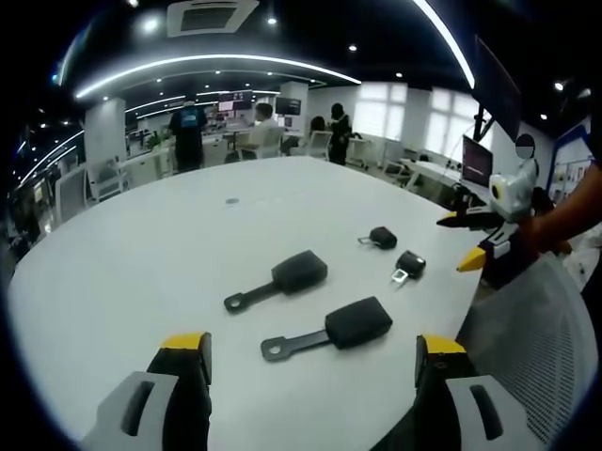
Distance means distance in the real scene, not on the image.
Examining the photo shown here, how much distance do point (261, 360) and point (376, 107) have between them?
565.8 centimetres

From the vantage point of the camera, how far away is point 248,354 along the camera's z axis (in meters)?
0.194

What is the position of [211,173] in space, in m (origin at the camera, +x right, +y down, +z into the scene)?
(-0.453, -0.314, 0.796)

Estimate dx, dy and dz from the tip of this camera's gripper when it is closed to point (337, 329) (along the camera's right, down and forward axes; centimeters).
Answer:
(2.7, 4.2, 9.7)

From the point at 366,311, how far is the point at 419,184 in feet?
8.166

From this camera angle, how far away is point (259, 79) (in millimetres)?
4221

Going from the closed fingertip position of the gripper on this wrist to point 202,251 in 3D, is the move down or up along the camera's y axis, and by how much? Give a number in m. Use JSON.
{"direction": "up", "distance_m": 0.041}

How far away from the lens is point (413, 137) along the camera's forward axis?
3785 mm

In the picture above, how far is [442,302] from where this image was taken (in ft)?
0.916

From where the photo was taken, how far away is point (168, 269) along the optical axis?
28.5cm

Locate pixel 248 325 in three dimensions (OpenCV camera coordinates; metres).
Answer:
(-0.077, 0.105, 0.228)

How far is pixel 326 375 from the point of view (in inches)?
7.18

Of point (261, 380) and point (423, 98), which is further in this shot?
point (423, 98)

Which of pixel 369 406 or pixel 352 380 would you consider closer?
pixel 369 406

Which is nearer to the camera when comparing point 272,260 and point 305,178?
point 272,260

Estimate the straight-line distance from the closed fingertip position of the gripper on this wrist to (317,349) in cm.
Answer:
11.6

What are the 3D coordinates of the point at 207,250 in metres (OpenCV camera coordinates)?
(-0.194, 0.016, 0.341)

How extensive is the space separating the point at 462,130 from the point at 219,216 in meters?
4.926

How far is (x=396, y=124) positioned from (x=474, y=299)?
505.9 centimetres

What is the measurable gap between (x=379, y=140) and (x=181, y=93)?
5.516 meters

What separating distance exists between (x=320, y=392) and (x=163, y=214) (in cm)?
55.9

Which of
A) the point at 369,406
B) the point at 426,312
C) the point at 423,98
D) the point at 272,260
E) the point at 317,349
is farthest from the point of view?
the point at 423,98

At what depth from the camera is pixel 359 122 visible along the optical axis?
456.7 cm

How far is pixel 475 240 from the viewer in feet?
1.625

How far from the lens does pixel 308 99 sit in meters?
5.419

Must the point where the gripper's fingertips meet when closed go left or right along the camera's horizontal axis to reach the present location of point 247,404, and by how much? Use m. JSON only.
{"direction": "left", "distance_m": 0.066}

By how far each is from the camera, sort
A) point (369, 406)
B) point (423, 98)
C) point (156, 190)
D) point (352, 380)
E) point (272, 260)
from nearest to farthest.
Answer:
1. point (369, 406)
2. point (352, 380)
3. point (272, 260)
4. point (156, 190)
5. point (423, 98)
